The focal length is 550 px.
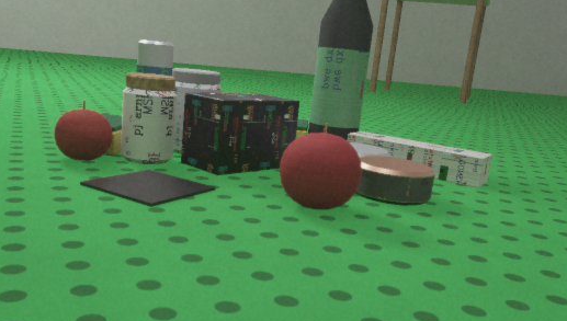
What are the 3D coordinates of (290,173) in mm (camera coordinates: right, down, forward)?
(6, 12, 489)

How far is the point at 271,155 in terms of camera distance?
65.9 cm

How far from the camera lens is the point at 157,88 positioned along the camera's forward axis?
605mm

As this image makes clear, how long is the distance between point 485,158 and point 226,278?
45.2 centimetres

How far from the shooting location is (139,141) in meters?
0.610

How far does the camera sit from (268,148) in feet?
2.142

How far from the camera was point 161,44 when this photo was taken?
0.813 meters

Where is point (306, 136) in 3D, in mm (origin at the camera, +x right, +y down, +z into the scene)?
(21, -22, 502)

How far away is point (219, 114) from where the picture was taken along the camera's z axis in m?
0.593

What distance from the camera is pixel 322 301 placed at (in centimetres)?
32.1

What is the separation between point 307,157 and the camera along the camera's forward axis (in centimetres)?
48.1

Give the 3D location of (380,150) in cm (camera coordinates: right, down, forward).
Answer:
(11.6, -1.2, 66.9)

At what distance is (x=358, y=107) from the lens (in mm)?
813
